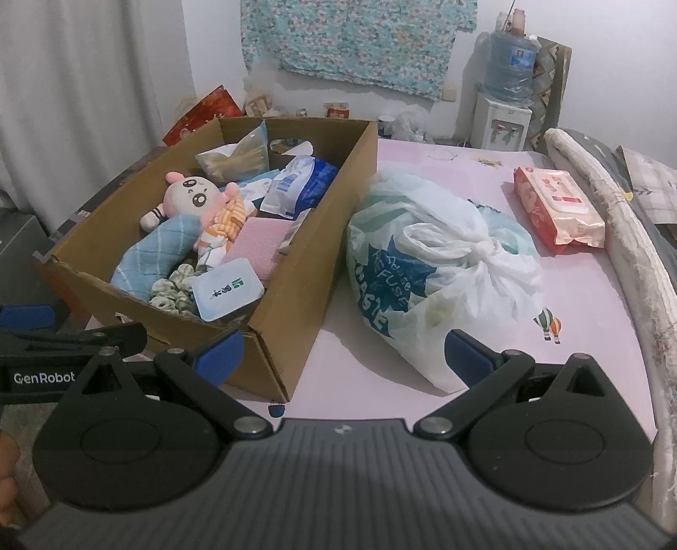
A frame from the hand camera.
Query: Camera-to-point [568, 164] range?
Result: Approx. 20.6 inches.
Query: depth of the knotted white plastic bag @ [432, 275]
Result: Approx. 10.2 inches.
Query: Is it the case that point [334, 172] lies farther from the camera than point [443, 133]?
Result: Nope.
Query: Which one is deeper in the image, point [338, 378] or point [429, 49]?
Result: Point [429, 49].
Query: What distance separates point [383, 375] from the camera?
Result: Approx. 11.2 inches.
